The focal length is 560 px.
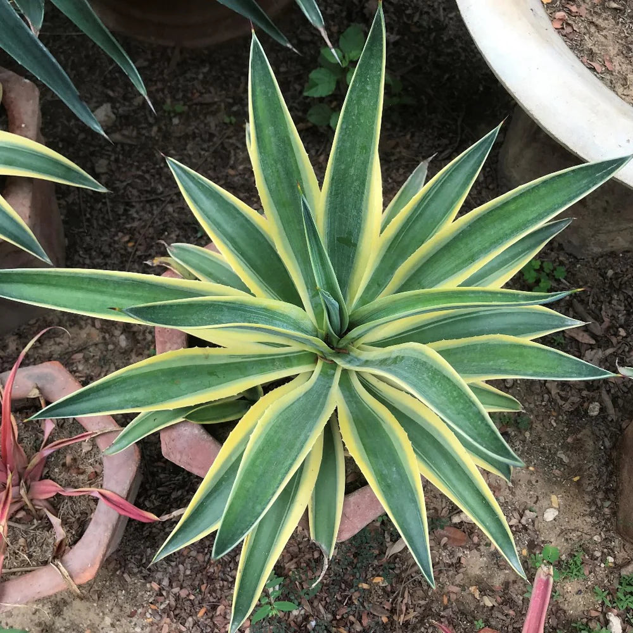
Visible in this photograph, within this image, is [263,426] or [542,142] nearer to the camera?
[263,426]

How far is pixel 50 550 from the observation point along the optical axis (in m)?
1.23

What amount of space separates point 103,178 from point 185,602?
4.21 feet

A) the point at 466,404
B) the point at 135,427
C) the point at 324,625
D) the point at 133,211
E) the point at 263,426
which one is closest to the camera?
the point at 466,404

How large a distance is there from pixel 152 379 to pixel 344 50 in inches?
48.3

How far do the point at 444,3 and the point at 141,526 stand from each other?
194 centimetres

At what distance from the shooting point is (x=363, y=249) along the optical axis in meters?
0.92

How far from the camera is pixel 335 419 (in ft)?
3.41

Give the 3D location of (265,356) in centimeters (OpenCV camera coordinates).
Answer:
(-8, 7, 91)

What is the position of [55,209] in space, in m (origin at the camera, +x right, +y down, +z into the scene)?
(-0.74, -0.30, 1.57)

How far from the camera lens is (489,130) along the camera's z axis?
1841 mm

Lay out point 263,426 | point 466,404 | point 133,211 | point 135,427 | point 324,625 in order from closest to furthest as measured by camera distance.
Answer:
point 466,404, point 263,426, point 135,427, point 324,625, point 133,211

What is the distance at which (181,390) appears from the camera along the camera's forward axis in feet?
2.79

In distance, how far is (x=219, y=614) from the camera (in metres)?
1.42

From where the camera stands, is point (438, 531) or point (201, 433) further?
point (438, 531)

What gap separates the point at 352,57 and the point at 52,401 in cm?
122

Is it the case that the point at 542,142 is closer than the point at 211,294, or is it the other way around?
the point at 211,294

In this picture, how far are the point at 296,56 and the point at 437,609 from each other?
70.4 inches

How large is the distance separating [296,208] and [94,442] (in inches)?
31.1

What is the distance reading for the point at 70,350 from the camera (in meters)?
1.62

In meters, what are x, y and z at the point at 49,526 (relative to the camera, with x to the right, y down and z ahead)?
(-0.60, 0.47, 1.25)

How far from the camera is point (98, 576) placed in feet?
4.69

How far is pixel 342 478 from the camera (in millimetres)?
994
